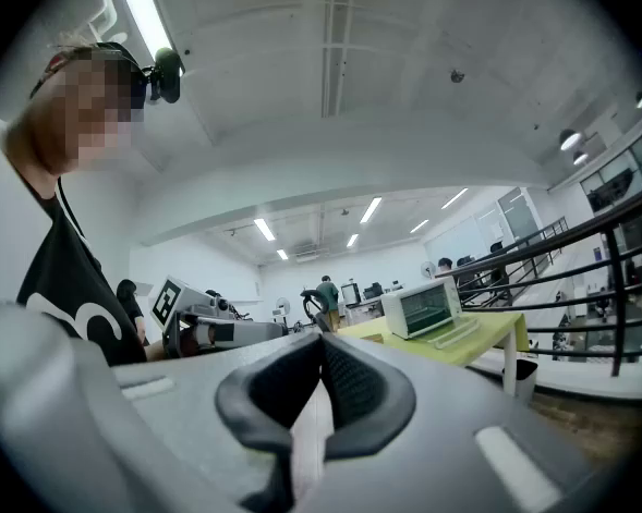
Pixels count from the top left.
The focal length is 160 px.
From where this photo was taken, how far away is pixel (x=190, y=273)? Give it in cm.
251.2cm
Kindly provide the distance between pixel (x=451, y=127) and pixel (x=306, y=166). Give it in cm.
274.9cm
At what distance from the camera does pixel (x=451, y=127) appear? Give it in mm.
1921mm
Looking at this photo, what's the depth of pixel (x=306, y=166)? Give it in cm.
170.1cm
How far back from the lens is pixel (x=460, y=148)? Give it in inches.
73.9in
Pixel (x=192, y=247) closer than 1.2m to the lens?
nope
